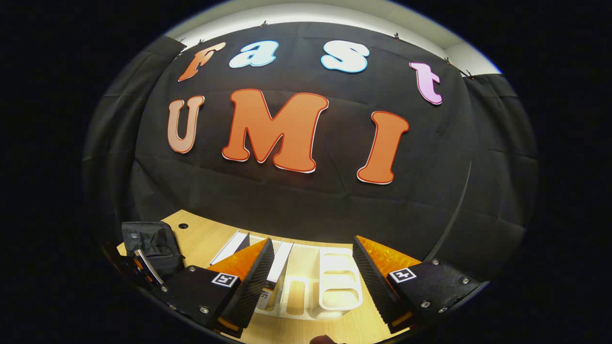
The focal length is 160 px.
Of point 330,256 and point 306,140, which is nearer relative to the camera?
point 330,256

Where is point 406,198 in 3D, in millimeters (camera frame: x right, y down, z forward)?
(426, 124, 550)

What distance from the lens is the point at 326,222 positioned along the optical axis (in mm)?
606

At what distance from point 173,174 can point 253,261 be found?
2.777 ft

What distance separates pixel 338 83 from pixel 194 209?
94.7 cm

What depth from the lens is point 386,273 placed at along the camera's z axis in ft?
0.230

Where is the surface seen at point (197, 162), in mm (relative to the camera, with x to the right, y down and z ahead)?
(-489, -51, 577)

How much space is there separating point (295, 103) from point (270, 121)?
0.368ft

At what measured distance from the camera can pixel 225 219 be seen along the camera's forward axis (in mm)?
648

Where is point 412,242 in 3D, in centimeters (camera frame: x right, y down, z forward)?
(57.4, 42.3, 60.4)

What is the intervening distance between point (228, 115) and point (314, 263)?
2.157 ft

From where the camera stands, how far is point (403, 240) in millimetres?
606

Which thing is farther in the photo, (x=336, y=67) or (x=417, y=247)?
(x=417, y=247)

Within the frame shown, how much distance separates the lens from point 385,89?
1.498 feet

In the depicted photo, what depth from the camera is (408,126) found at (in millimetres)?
476

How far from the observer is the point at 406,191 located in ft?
1.781

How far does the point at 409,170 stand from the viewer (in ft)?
1.708

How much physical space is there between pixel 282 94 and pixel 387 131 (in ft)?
1.339

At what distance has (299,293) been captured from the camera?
32.9cm

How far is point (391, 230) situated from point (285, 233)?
495 mm

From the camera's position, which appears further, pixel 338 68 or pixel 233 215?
pixel 233 215
